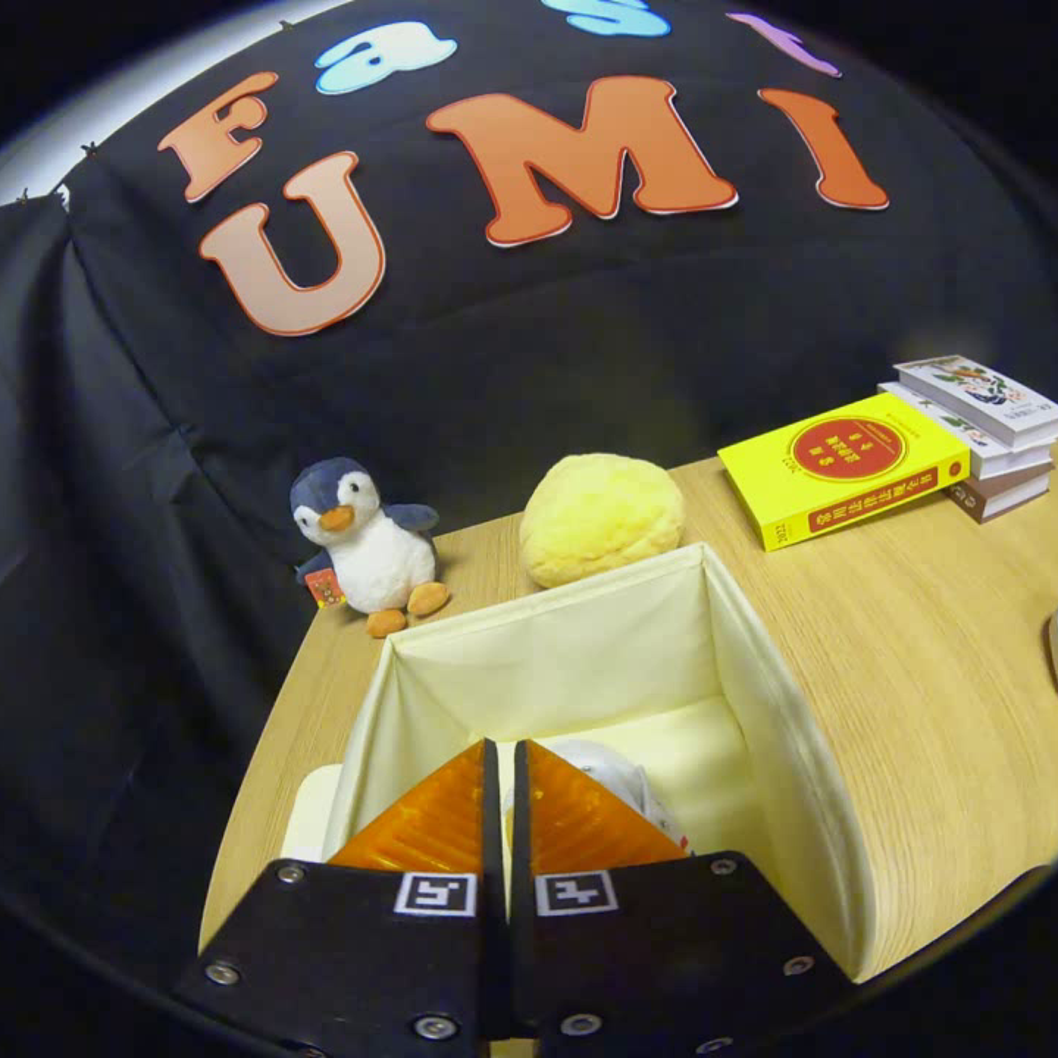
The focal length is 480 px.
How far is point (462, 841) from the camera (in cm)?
8.7
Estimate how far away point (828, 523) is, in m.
0.393
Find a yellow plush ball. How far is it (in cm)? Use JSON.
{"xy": [600, 523], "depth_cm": 40.8}
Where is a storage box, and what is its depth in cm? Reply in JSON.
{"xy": [626, 659], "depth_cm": 28.5}
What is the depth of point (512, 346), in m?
0.620
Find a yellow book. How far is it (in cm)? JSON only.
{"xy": [861, 457], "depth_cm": 38.9}
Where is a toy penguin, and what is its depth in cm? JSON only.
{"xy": [372, 538], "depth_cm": 52.9}
